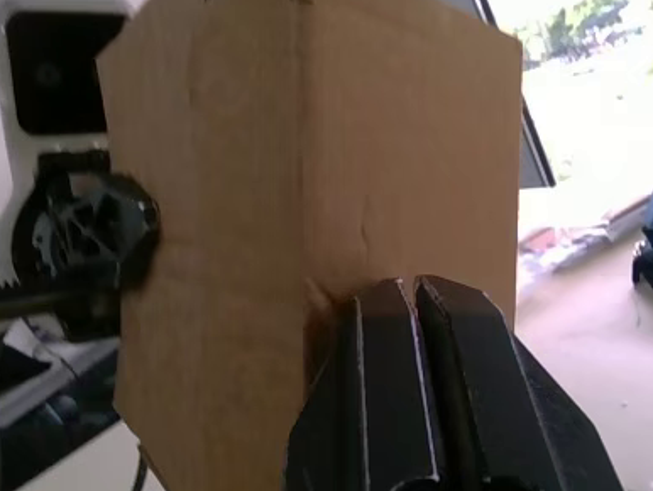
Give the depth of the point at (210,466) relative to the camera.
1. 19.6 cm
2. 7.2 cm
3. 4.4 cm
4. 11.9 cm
4. 11.9 cm
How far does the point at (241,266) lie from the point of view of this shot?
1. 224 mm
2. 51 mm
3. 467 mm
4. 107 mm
4. 107 mm
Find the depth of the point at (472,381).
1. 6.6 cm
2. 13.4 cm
1. 6.6 cm
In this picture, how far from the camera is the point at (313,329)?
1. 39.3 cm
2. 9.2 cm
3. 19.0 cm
2. 9.2 cm
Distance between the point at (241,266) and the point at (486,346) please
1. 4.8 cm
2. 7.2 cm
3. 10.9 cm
1. 4.8 cm
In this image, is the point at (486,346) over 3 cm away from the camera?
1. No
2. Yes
2. Yes
